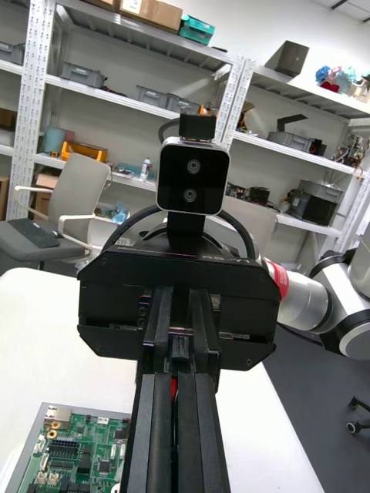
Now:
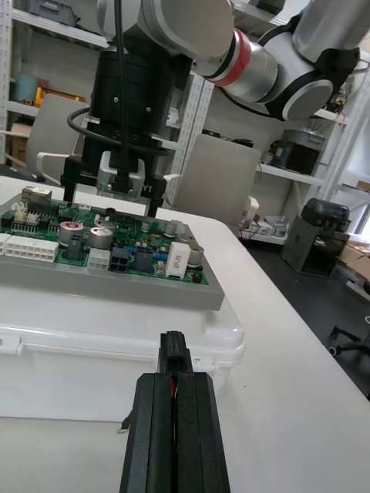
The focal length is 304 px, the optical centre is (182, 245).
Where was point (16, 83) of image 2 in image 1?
[44, 136]
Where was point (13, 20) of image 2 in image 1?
[46, 84]
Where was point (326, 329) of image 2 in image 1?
[344, 397]
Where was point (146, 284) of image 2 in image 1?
out of view
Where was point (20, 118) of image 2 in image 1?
[46, 167]
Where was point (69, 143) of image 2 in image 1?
[90, 203]
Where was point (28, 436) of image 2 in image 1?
out of view
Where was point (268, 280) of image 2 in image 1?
[283, 410]
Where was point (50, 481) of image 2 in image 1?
out of view
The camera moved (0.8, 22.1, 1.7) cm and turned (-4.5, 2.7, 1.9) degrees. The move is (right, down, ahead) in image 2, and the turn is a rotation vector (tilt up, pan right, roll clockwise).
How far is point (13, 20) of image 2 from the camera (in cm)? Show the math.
Match in image 1: (46, 84)
Lens distortion: too large to triangulate
Estimated depth ≈ 213.7 cm
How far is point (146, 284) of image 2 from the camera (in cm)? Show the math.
Match in image 1: out of view, so can't triangulate
Estimated depth ≈ 21.6 cm
